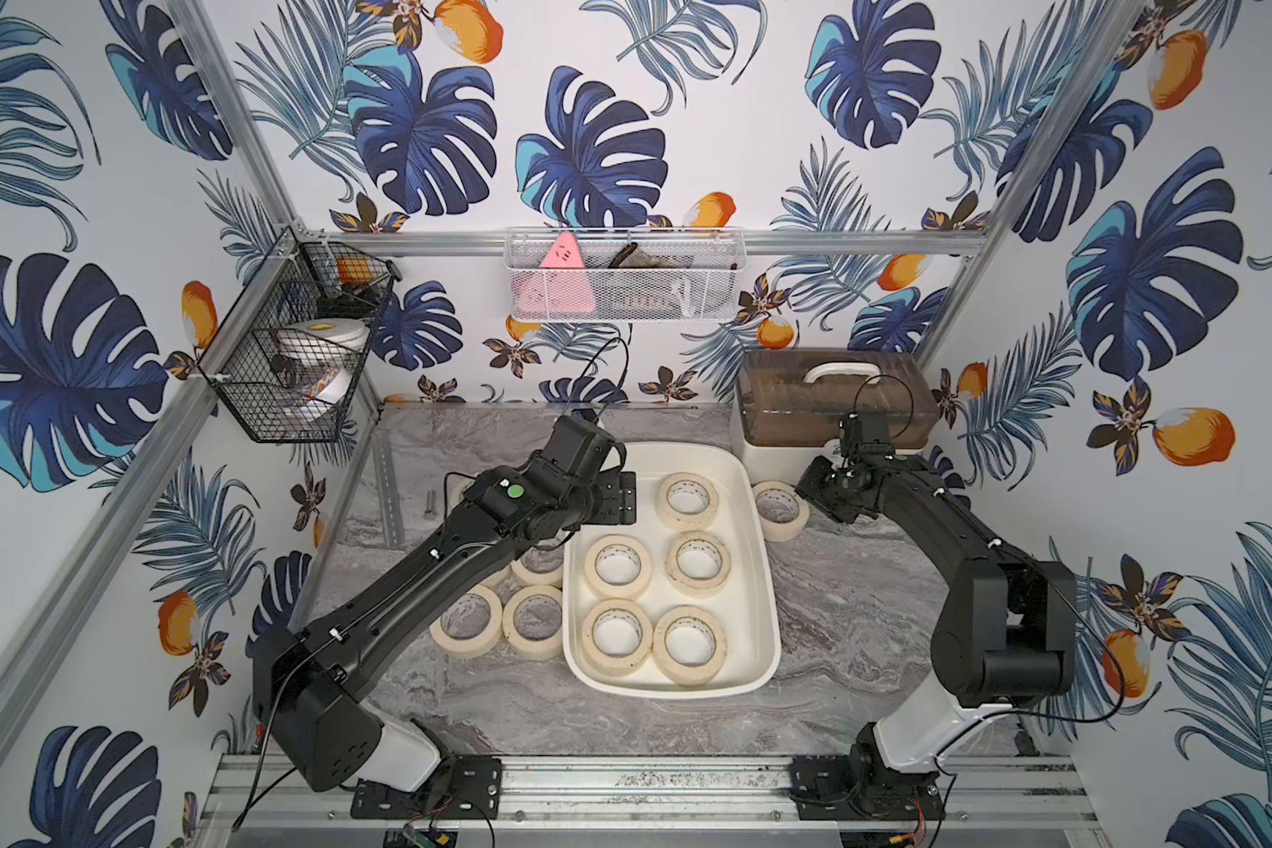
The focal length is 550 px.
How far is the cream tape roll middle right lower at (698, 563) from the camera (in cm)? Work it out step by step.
Edge pixels: (675, 540), (721, 586)
True size ≈ 11.1 cm
Size in the image = √((721 − 675)² + (586 − 540)²) = 65 px
Distance = focal length × true size / size in the image = 550 × 11.1 / 65 = 93.9 cm
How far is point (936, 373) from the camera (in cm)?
112.3
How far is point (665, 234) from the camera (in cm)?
95.2
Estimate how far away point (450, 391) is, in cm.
124.9
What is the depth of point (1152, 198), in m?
0.675
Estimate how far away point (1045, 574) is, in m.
0.479
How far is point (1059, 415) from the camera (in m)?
0.817
